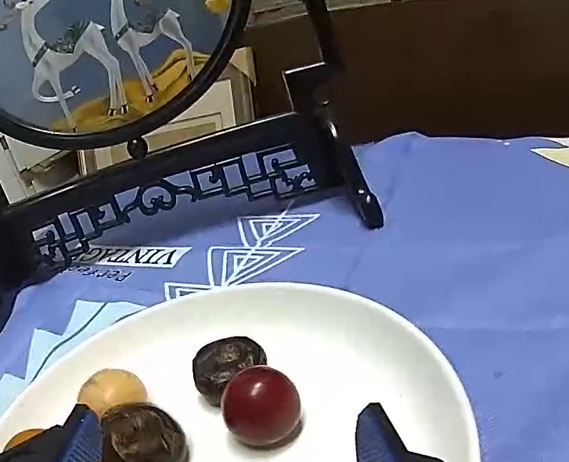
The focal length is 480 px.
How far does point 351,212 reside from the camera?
1.451ft

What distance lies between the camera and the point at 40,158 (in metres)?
1.386

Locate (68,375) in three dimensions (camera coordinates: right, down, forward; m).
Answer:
(-0.133, 0.088, 0.267)

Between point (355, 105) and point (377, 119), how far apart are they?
0.061m

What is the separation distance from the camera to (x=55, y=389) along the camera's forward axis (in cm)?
25.9

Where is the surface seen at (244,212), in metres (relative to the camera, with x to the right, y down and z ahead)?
(-0.039, -0.018, 0.479)

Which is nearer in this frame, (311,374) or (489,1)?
(311,374)

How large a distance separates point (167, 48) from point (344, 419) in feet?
1.088

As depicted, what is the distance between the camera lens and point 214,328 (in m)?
0.293

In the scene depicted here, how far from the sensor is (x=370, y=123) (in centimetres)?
112.3

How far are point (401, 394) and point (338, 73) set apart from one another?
0.986 feet

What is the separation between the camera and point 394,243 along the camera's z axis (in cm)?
37.6

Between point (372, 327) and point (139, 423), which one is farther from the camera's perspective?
point (372, 327)

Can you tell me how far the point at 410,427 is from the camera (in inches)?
7.88

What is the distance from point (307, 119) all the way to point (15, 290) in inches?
13.48

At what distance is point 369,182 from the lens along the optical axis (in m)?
0.485

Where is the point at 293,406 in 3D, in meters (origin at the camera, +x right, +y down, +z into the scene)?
(0.005, 0.080, 0.211)

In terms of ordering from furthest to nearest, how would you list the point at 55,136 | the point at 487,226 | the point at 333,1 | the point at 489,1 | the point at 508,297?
the point at 333,1, the point at 489,1, the point at 55,136, the point at 487,226, the point at 508,297

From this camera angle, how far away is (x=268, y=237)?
1.422ft

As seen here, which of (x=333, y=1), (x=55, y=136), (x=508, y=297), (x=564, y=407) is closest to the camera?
(x=564, y=407)

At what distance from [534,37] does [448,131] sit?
1.000 ft

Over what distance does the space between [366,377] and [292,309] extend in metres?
0.065

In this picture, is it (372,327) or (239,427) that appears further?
(372,327)
